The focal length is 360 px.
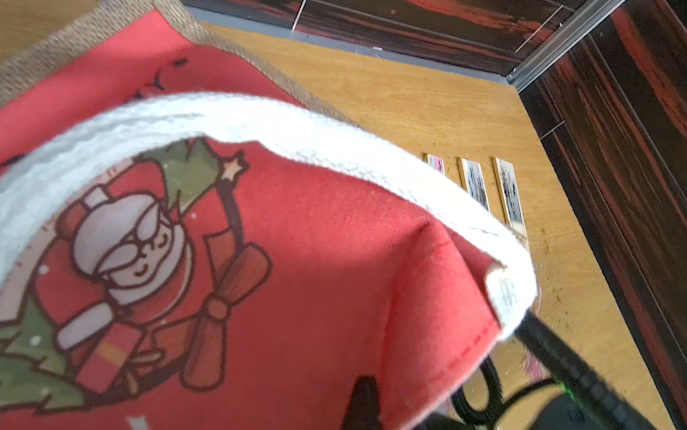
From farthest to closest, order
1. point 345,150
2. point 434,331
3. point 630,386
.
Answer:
1. point 630,386
2. point 345,150
3. point 434,331

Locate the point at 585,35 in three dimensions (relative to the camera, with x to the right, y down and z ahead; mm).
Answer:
(445, -308, 603)

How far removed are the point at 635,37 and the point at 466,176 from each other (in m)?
0.377

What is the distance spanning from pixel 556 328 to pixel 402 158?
48.9cm

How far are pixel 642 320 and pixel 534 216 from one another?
25.8 cm

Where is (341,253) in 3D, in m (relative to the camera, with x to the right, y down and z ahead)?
(0.000, 0.012, 0.128)

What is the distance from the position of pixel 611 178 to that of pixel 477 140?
25.8cm

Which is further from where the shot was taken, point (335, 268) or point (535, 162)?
point (535, 162)

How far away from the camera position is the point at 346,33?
521 mm

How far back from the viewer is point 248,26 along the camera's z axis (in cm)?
45.8

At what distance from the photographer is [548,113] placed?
0.681 metres

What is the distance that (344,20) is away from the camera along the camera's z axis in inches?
19.62

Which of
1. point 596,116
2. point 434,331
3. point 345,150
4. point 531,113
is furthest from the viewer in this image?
point 531,113

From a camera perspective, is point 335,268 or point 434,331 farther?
point 335,268

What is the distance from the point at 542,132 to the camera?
2.287 ft

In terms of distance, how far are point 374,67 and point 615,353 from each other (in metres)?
0.541

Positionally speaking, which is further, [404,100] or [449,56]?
[449,56]

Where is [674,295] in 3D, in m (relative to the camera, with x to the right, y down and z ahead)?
(0.529, 0.120, 0.536)

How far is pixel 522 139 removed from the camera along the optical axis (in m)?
0.638

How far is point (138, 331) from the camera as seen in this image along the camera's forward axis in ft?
0.456

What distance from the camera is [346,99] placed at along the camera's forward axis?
0.476 metres

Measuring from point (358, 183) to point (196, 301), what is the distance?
0.073 meters

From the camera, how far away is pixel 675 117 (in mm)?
507
